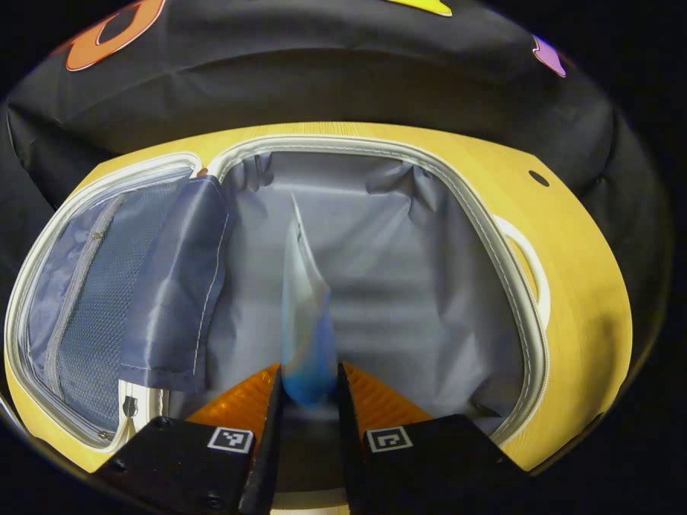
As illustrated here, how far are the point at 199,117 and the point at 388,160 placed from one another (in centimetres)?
37.6

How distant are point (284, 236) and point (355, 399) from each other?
152 mm

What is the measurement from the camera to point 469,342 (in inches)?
6.03

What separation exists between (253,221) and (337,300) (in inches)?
4.14

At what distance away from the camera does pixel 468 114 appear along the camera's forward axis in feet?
1.27

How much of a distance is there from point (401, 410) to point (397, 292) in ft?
0.38

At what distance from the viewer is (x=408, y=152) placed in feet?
0.69

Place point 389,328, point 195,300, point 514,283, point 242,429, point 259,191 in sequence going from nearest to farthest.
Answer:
1. point 242,429
2. point 195,300
3. point 514,283
4. point 389,328
5. point 259,191

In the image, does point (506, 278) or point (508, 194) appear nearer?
point (506, 278)

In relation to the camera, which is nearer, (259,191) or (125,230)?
(125,230)

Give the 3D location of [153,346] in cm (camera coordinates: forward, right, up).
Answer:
(7.7, -8.4, -4.5)

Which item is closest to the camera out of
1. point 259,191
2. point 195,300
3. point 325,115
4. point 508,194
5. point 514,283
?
point 195,300

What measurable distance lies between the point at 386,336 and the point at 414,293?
1.83 inches

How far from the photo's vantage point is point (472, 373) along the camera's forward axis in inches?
5.52

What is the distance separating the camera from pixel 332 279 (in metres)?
0.19

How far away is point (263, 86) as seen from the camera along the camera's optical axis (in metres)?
0.31

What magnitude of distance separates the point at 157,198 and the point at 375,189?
0.22m

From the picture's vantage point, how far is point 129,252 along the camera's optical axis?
13.3 cm

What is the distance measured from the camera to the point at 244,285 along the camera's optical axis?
164mm

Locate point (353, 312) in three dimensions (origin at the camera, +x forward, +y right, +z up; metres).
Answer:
(0.176, 0.008, -0.046)

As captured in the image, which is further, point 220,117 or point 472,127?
point 472,127

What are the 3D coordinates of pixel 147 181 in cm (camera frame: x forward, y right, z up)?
(17.9, -19.6, 9.2)

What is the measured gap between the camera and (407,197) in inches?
9.78
